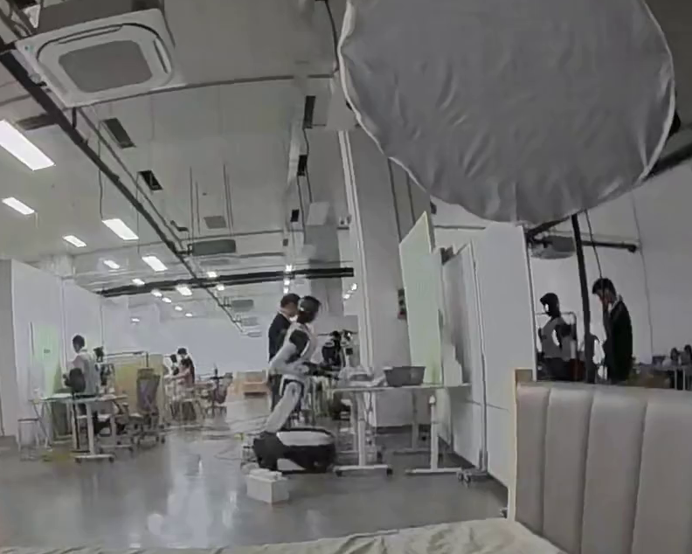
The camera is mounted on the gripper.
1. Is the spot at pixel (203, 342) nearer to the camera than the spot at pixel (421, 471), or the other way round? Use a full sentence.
Of the spot at pixel (203, 342) and the spot at pixel (421, 471), the one nearer the lens is the spot at pixel (421, 471).
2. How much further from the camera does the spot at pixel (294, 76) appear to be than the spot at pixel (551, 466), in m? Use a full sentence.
The additional distance from the camera to the spot at pixel (294, 76), beyond the spot at pixel (551, 466), is 4.45 m.
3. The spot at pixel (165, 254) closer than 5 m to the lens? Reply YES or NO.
NO
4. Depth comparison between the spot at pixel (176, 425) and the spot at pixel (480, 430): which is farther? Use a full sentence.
Looking at the spot at pixel (176, 425) and the spot at pixel (480, 430), the one further back is the spot at pixel (176, 425).
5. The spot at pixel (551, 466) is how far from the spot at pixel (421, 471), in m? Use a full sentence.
The segment joining the spot at pixel (421, 471) and the spot at pixel (551, 466) has a length of 2.85 m.
